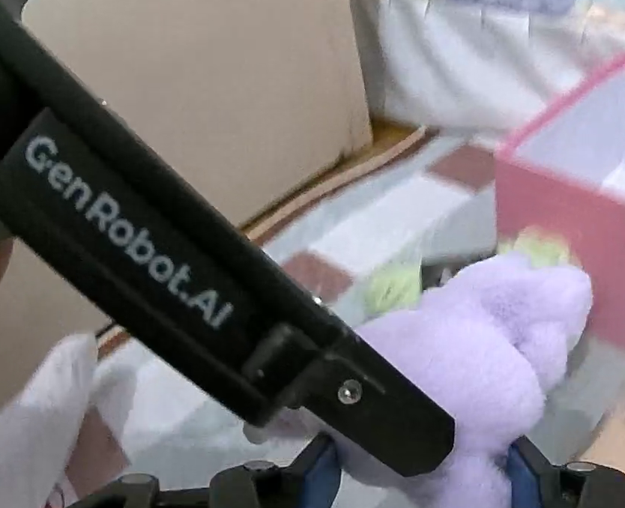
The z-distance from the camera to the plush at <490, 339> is 0.122 m.
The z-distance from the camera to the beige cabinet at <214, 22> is 0.403 m.
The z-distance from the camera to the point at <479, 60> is 0.501 m.
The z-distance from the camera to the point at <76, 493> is 0.327 m.
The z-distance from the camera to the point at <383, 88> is 0.574 m.
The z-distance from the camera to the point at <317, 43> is 0.473 m.
